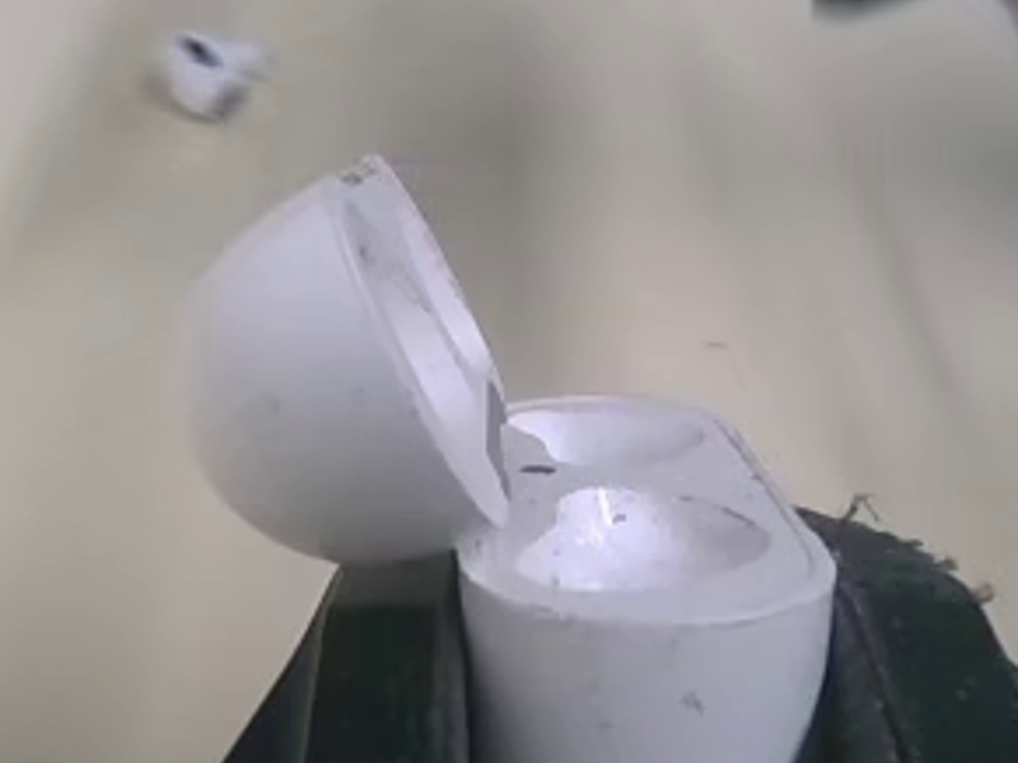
Give me the range from the camera to the lid at <344, 369>. In cm, please. Just the number.
Answer:
7.5
Width of the lid at <344, 369> please. In cm, please. Just the number.
Answer:
1.9
